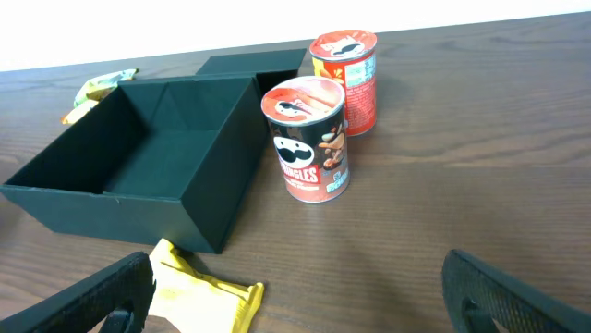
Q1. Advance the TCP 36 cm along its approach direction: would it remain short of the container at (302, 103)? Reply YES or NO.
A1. NO

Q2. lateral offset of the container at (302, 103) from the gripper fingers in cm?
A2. right: 0.7 cm

